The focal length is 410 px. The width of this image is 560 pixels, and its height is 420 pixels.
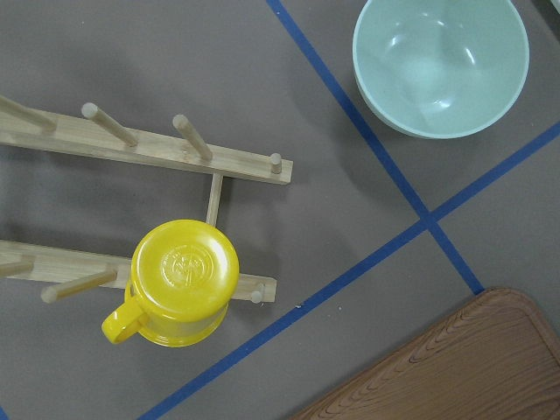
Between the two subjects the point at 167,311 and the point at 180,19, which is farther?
the point at 180,19

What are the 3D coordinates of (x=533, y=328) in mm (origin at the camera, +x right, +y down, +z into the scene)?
(212, 98, 339)

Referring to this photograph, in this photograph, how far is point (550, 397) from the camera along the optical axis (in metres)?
0.334

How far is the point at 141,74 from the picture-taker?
0.363m

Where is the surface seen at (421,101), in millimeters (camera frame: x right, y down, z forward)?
(122, -96, 351)

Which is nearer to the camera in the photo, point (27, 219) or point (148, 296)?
point (148, 296)

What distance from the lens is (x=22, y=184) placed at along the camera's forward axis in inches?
14.08

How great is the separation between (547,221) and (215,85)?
317 millimetres

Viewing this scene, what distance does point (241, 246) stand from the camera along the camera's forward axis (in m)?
0.355

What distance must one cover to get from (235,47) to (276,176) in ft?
0.414

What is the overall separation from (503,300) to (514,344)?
0.037 metres

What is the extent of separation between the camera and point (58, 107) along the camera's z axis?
1.183ft

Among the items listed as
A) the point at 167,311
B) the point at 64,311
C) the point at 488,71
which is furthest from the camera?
the point at 64,311

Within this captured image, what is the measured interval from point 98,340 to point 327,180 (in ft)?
0.797

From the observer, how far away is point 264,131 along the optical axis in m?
0.360

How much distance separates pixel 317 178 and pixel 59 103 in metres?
0.238

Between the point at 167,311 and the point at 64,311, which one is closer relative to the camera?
the point at 167,311

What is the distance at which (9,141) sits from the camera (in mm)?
346

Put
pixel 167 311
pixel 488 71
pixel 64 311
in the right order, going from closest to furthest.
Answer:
pixel 167 311 → pixel 488 71 → pixel 64 311

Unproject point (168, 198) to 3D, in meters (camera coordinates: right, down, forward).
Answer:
(-0.098, -0.012, 0.357)

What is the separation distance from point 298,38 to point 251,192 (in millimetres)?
145

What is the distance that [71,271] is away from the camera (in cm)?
29.7

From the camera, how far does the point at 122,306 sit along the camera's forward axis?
248mm
